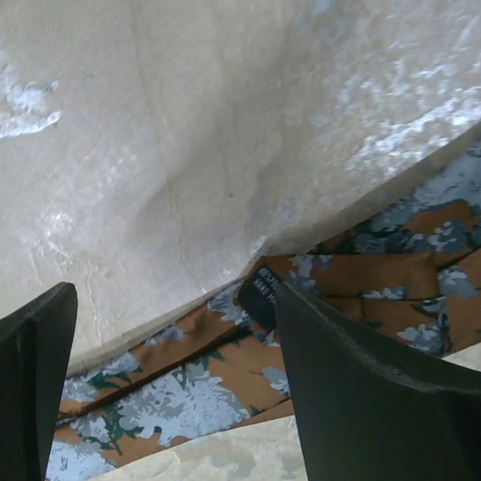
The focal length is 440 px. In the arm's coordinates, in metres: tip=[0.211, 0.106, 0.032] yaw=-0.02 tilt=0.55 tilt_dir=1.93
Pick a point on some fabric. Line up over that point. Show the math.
Fabric: pixel (468, 261)
Going straight down, the gripper lands at: (191, 261)
Offset right in the picture: about 0.096 m
Offset up in the picture: about 0.012 m
Picture right, in the arm's axes = (cos(yaw), sin(yaw)) = (cos(-0.02), sin(-0.02)) = (1.000, -0.020)
Picture up, in the arm's axes = (-sin(yaw), cos(yaw)) = (0.020, 1.000)
Move = offset right * picture right + offset up * picture up = 0.096 * (1.000, -0.020) + 0.012 * (0.020, 1.000) = (0.096, 0.010) m
Goal = tip + move = (0.211, 0.106) + (0.096, 0.010) = (0.307, 0.116) m
Distance to move = sqrt(0.096^2 + 0.010^2) = 0.097 m
Lined up already (within 0.02 m)? 0.097 >= 0.02, so no
